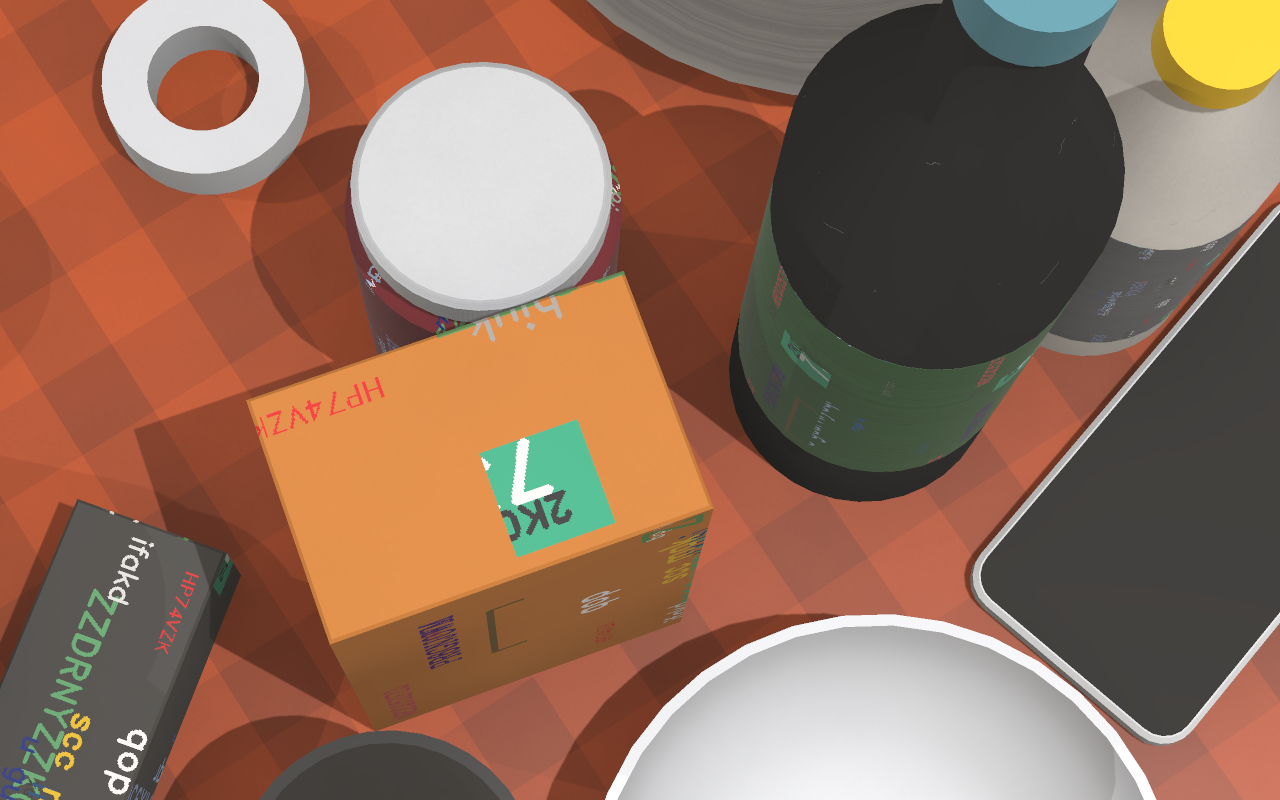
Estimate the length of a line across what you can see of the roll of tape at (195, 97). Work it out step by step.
Real span ≈ 5.9 cm
Edges: (103, 97), (309, 97)
Span in pixels = 309 − 103 = 206 px
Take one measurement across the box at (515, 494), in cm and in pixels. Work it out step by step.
Real span ≈ 9.0 cm
Edges: (304, 568), (685, 436)
Span in pixels = √((685 − 304)² + (568 − 436)²) = 403 px
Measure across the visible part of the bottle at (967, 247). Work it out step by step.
Real span ≈ 7.5 cm
Edges: (769, 197), (1084, 277)
Span in pixels = √((1084 − 769)² + (277 − 197)²) = 325 px
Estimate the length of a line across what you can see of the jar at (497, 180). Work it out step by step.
Real span ≈ 6.8 cm
Edges: (347, 232), (604, 144)
Span in pixels = √((604 − 347)² + (232 − 144)²) = 272 px
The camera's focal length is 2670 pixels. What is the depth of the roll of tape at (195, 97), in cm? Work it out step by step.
Distance = focal length × real span ÷ span in pixels = 2670 × 5.9 ÷ 206 = 76.5 cm
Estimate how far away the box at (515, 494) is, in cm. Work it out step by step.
Distance = focal length × real span ÷ span in pixels = 2670 × 9.0 ÷ 403 = 59.6 cm
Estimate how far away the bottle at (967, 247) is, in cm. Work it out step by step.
Distance = focal length × real span ÷ span in pixels = 2670 × 7.5 ÷ 325 = 61.6 cm
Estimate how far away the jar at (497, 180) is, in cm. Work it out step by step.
Distance = focal length × real span ÷ span in pixels = 2670 × 6.8 ÷ 272 = 66.8 cm
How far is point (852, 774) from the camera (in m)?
0.739
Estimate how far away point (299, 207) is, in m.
0.780
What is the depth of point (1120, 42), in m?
0.646
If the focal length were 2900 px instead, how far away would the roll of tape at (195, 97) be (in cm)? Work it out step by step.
Distance = focal length × real span ÷ span in pixels = 2900 × 5.9 ÷ 206 = 83.1 cm
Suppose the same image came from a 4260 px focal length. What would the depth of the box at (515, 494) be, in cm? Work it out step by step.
Distance = focal length × real span ÷ span in pixels = 4260 × 9.0 ÷ 403 = 95.1 cm
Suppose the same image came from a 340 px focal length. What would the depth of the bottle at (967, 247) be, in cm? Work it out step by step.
Distance = focal length × real span ÷ span in pixels = 340 × 7.5 ÷ 325 = 7.8 cm
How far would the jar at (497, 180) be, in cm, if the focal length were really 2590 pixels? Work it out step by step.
Distance = focal length × real span ÷ span in pixels = 2590 × 6.8 ÷ 272 = 64.8 cm
